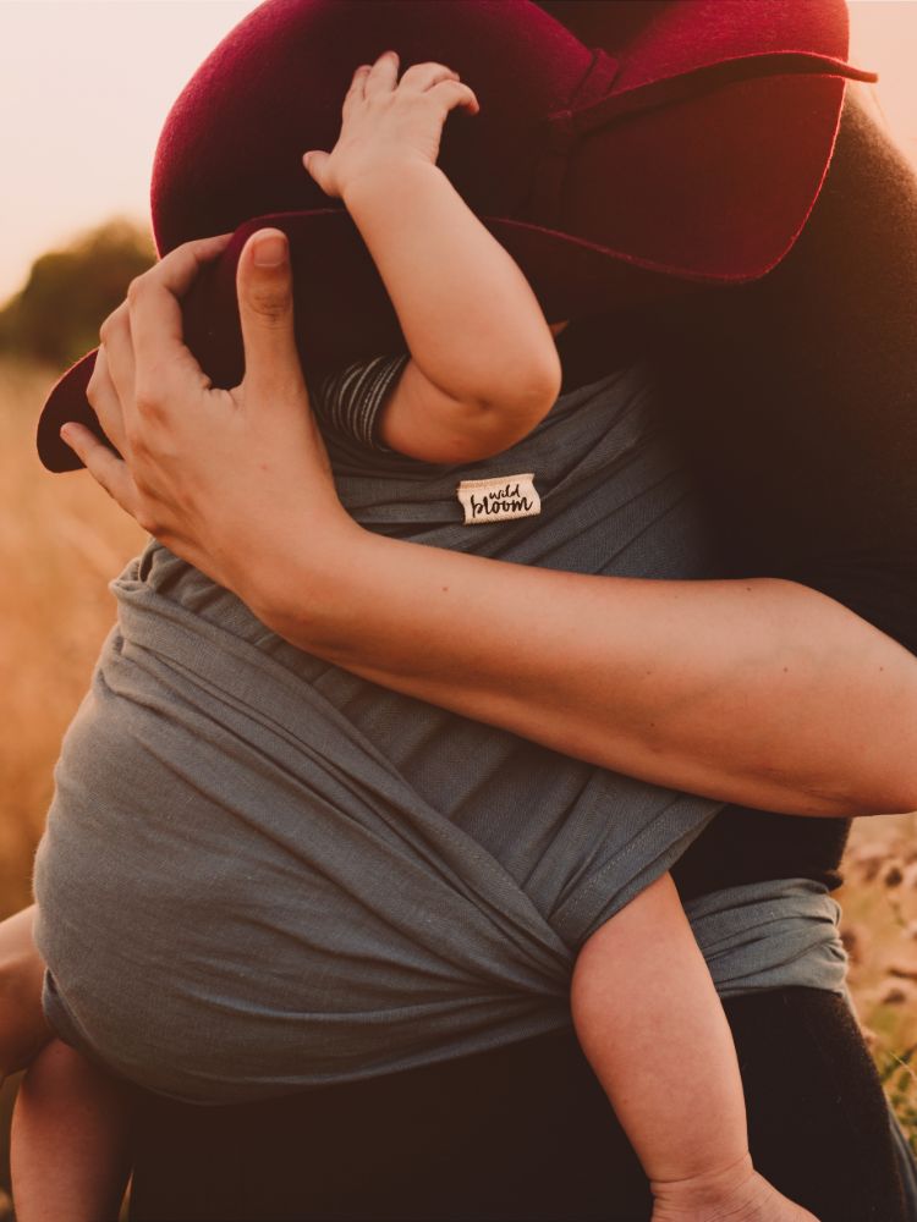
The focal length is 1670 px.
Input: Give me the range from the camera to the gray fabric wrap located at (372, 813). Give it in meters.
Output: about 0.794 m
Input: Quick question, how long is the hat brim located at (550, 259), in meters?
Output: about 0.380 m
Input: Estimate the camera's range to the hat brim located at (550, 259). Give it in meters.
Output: about 0.752 m
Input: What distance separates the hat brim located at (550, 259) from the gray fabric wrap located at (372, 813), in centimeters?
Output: about 27.0 cm
